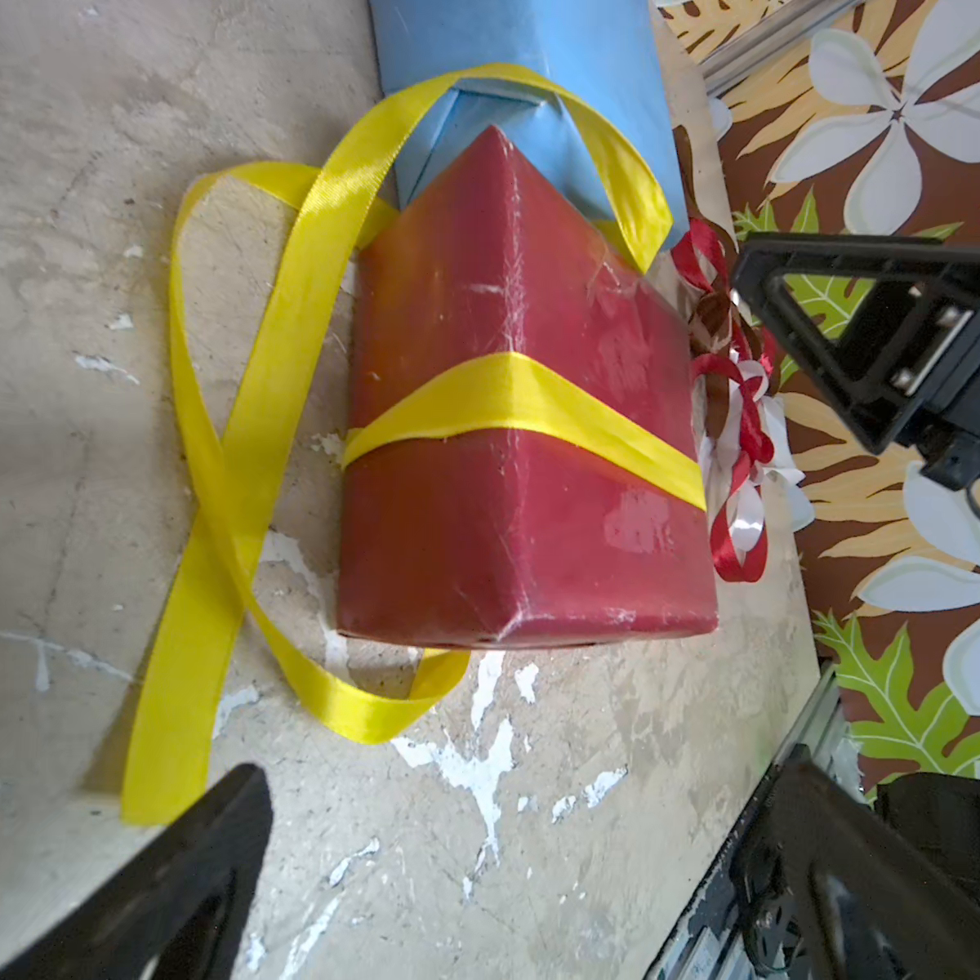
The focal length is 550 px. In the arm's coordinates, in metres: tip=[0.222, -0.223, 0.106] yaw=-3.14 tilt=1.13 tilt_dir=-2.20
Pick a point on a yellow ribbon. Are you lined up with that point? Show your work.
Yellow ribbon: pixel (492, 407)
Going straight down, the gripper lands at: (262, 759)
Gap right in the image: about 0.008 m
Gap up in the image: about 0.081 m
Image right, in the arm's axes = (cos(yaw), sin(yaw)) = (cos(-3.14), sin(-3.14)) = (-1.000, -0.002)
Image up, in the arm's axes = (-sin(yaw), cos(yaw)) = (0.002, -1.000)
Move = gap right * image right + gap up * image up = 0.008 * (-1.000, -0.002) + 0.081 * (0.002, -1.000) = (-0.008, -0.081) m
Target = tip + move = (0.222, -0.223) + (-0.008, -0.081) = (0.214, -0.304) m
Length of the move = sqrt((-0.008)^2 + (-0.081)^2) = 0.081 m
Lined up (within 0.02 m)? 0.081 >= 0.02, so no
